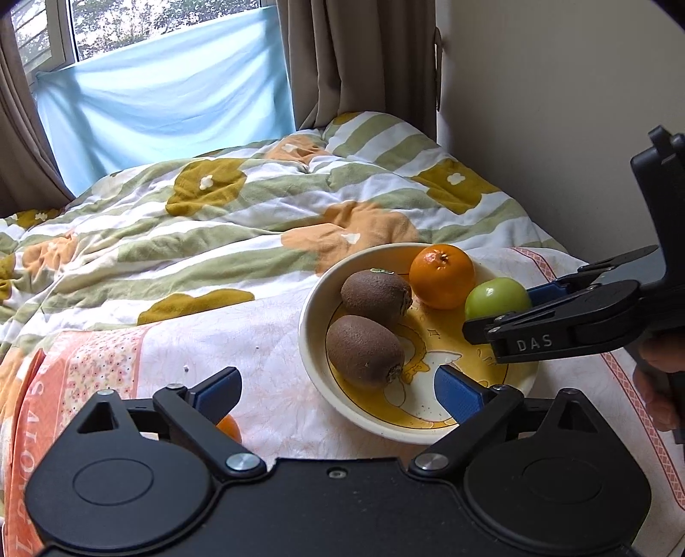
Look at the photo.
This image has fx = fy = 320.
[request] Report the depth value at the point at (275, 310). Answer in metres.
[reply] 0.306 metres.
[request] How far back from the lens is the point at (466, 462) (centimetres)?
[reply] 6.2 centimetres.
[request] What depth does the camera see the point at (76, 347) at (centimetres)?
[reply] 28.3 centimetres.
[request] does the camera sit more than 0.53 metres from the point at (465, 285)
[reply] Nope.
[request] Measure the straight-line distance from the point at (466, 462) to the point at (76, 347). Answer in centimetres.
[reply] 40.7 centimetres.
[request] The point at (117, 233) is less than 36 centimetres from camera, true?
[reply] Nope.
